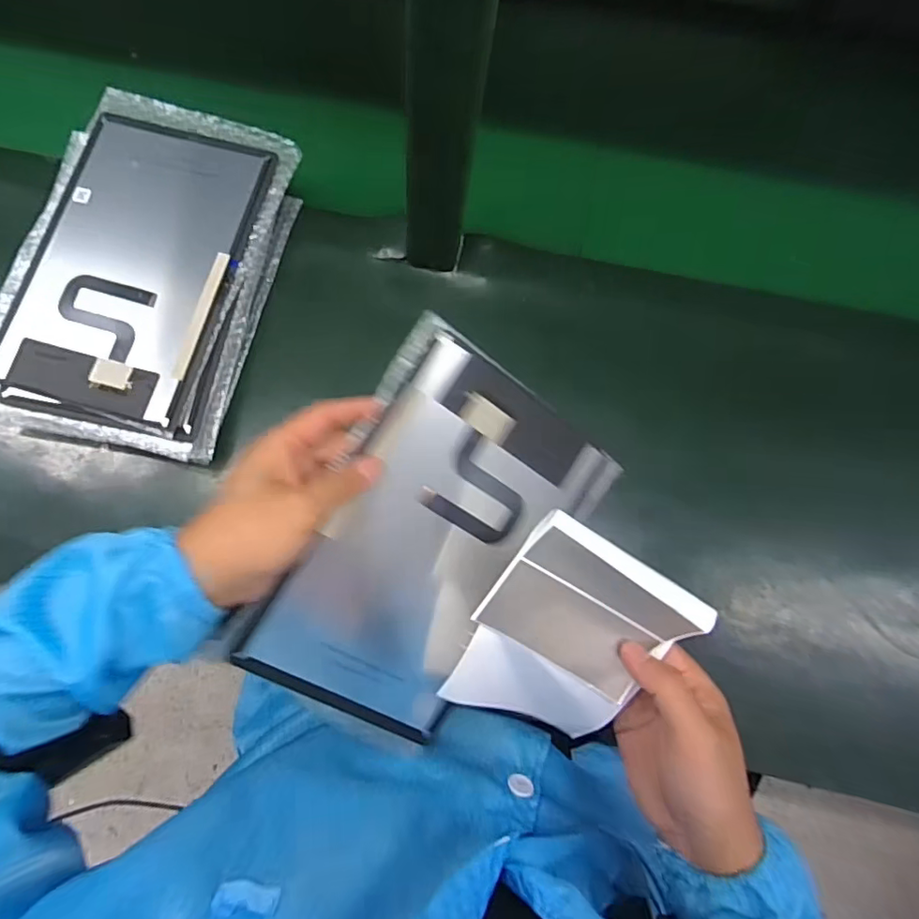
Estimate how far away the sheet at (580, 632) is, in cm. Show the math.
Endpoints: (573, 517), (449, 703)
True size ≈ 14.2 cm
Size in the image = √((573 - 449)² + (703 - 517)²) = 224 px
Focal length ≈ 540 px
Distance = focal length · true size / size in the image = 540 · 14.2 / 224 = 34.2 cm
